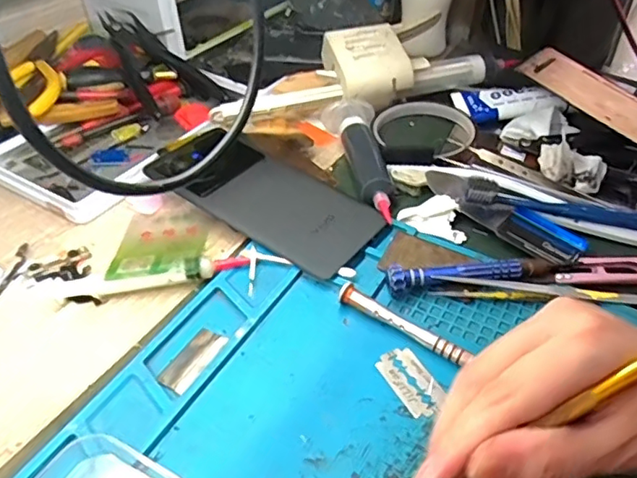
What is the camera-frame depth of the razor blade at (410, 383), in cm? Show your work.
Edges: (387, 351), (435, 415)
True size parallel to the image plane ≈ 4.1 cm
Size in the image = √((435 − 387)² + (415 − 351)²) = 80 px
Focal length ≈ 570 px
Depth = focal length × true size ÷ size in the image = 570 × 4.1 ÷ 80 = 29.2 cm
